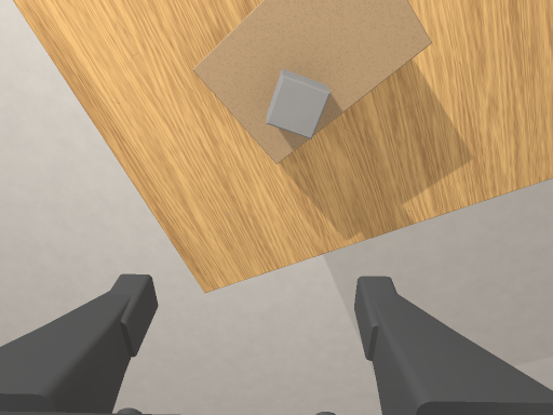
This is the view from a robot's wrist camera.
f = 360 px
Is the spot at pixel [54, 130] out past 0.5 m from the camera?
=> Yes
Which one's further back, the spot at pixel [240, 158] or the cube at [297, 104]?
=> spot at pixel [240, 158]
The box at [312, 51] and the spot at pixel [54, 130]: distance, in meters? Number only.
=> 1.166
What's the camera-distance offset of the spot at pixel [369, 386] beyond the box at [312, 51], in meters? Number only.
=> 1.475
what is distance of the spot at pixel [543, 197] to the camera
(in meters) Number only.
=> 1.243
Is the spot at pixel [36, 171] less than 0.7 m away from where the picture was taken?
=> No
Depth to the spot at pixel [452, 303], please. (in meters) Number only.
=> 1.470
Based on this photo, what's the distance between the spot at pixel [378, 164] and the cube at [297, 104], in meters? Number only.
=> 0.161
